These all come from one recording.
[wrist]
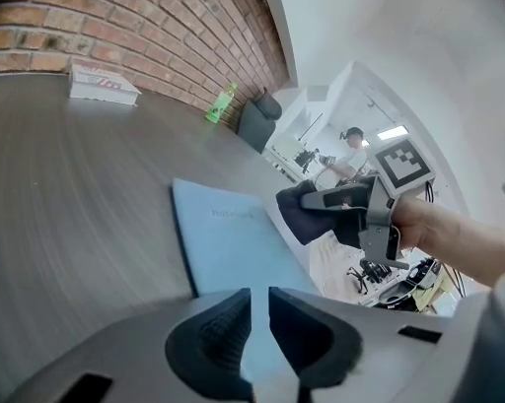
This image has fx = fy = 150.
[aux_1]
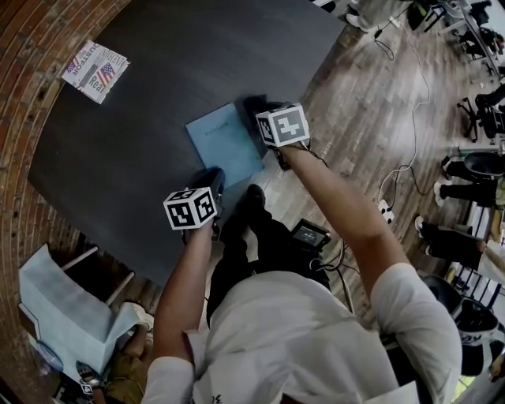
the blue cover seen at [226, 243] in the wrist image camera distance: 5.9 inches
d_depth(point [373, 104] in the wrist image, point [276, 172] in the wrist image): 65.5 inches
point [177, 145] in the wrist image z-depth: 10.8 inches
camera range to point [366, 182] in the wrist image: 6.3 inches
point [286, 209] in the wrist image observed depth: 9.7 inches
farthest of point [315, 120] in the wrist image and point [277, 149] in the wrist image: Point [315, 120] in the wrist image
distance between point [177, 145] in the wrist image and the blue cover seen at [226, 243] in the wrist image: 9.2 inches
